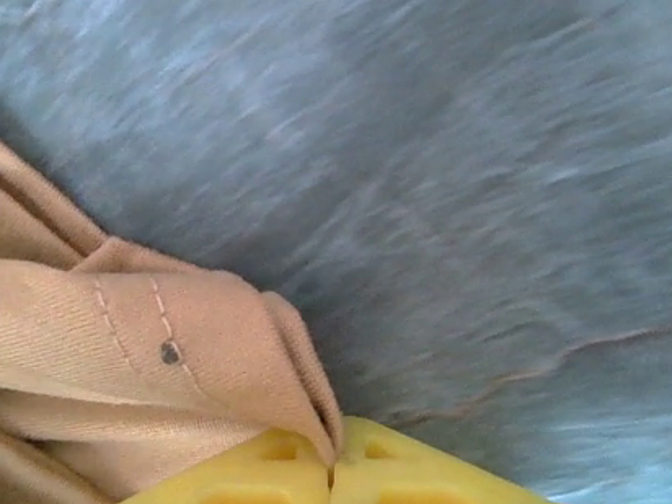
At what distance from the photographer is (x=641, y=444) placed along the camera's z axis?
0.279 feet

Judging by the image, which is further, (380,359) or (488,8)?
(380,359)

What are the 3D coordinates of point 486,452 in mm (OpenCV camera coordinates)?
(21, 28, 91)

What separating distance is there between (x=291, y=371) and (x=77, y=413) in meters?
0.038

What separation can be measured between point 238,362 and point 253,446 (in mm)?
11

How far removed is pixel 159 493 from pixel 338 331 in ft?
0.100

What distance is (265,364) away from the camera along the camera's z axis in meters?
0.082

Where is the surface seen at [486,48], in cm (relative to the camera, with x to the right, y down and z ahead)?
(1.6, -2.2, 6.8)

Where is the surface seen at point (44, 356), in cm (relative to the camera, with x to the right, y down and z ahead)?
(-3.9, 1.4, 8.6)

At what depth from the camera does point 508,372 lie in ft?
0.279

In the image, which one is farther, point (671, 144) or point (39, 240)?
point (39, 240)

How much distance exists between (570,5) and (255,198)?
0.143 ft

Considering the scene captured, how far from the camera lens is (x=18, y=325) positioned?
3.36 inches

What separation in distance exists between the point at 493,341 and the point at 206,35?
0.053 meters

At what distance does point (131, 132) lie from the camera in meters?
0.083

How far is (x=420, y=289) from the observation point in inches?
3.27

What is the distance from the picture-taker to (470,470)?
0.249ft

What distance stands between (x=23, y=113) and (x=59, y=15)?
0.050 feet

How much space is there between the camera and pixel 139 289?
3.32 inches

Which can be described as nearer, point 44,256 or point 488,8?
point 488,8

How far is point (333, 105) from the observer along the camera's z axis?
75 mm
